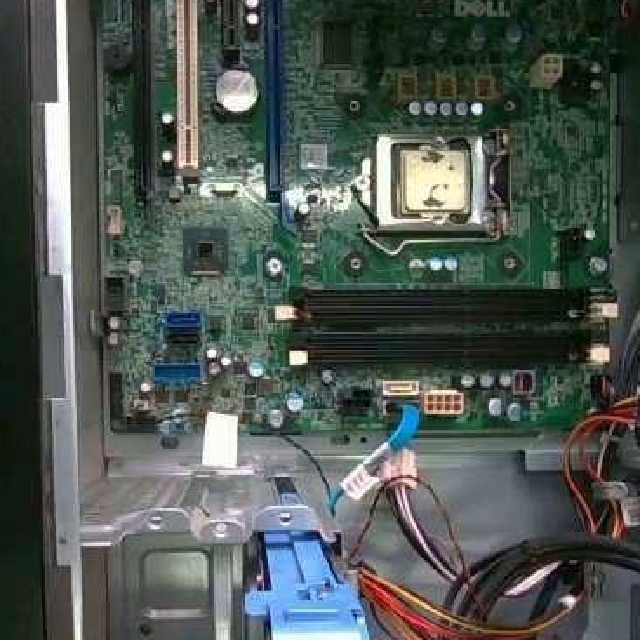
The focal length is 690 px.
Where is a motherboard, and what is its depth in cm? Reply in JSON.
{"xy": [357, 180], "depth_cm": 32.7}
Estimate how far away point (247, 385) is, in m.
0.331
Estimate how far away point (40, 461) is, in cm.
17.6
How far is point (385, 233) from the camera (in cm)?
33.0
